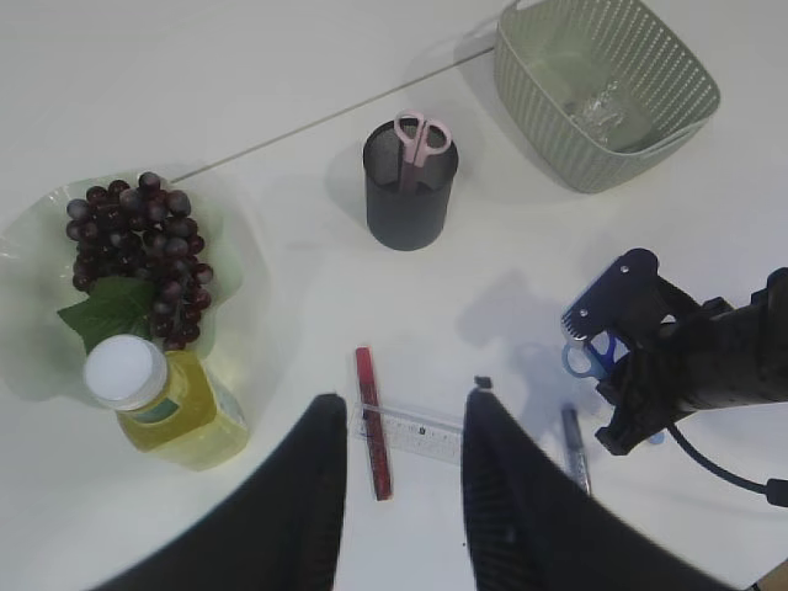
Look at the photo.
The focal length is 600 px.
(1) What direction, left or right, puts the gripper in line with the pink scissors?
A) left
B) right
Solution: B) right
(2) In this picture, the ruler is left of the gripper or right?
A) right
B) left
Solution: A) right
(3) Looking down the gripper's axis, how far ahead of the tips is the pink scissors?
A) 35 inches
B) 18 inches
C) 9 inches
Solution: B) 18 inches
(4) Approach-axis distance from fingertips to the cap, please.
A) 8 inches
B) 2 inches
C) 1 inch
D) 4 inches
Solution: A) 8 inches
